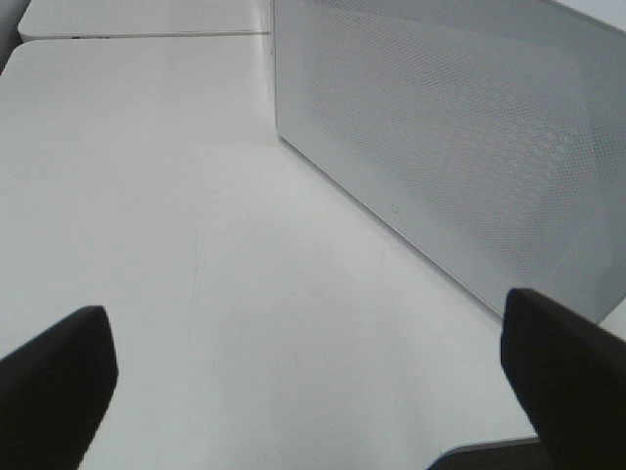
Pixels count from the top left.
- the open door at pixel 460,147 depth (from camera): 35.2cm
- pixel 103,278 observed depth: 42.8cm
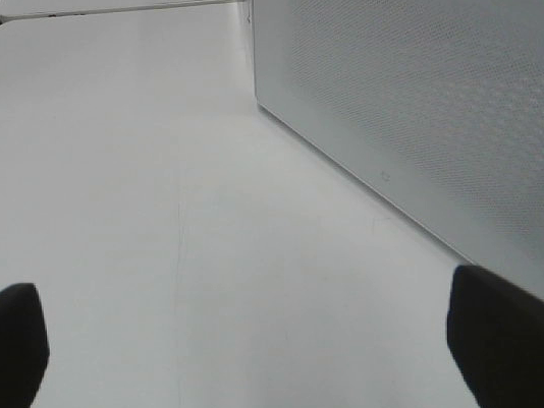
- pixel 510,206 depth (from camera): 34.3cm
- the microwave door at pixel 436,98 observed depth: 34.3cm
